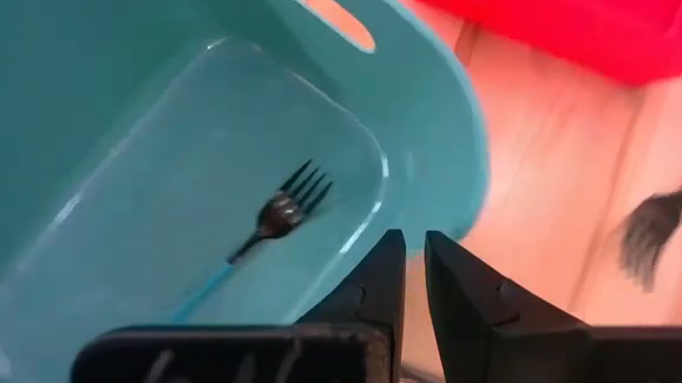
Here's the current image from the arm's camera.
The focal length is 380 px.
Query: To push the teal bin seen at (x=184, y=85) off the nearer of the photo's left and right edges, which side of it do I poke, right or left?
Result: right
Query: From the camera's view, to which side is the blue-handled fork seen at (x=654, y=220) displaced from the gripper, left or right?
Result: right
